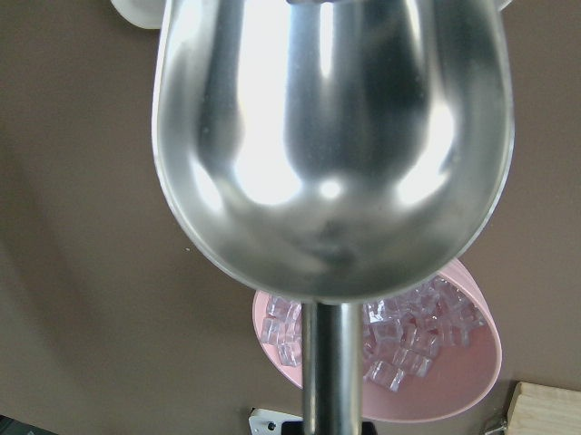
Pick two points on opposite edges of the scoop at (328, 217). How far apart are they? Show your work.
Actual size ≈ 10.1 cm
Edges: (176, 217), (487, 217)
Size in pixels = 487 - 176 = 311 px
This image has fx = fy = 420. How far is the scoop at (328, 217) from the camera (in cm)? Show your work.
Distance = focal length × actual size / size in pixels = 420 × 10.1 / 311 = 13.6 cm
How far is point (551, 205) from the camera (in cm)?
32.7
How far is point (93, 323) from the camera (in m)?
0.638
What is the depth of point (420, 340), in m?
0.393
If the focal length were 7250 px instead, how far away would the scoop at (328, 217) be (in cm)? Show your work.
Distance = focal length × actual size / size in pixels = 7250 × 10.1 / 311 = 235.5 cm
